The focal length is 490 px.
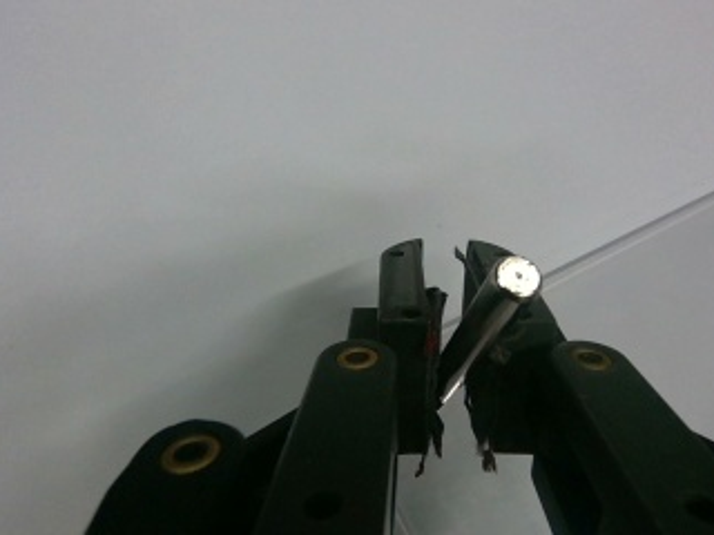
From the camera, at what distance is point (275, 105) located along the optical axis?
15.8 centimetres

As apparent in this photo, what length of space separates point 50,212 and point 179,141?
0.04m

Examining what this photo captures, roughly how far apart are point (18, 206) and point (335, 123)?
89mm

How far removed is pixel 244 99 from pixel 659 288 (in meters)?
0.14

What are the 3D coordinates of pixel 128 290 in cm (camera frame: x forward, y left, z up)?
(12.4, 5.6, -0.6)

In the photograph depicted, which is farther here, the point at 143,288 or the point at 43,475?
the point at 143,288

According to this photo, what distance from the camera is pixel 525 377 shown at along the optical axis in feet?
0.25

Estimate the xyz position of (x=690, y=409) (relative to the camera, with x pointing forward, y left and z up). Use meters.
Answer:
(0.123, -0.090, -0.039)

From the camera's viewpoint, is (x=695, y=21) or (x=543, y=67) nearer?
(x=543, y=67)

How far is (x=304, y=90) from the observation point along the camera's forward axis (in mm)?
163

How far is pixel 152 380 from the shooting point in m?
0.11

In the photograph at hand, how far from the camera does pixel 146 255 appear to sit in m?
0.13

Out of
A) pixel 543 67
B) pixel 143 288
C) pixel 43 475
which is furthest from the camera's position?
pixel 543 67

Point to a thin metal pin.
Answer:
(491, 319)

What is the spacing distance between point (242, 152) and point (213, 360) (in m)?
0.06

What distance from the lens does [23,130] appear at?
0.468 feet

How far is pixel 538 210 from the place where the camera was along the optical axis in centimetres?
14.9

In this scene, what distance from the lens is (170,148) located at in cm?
14.5
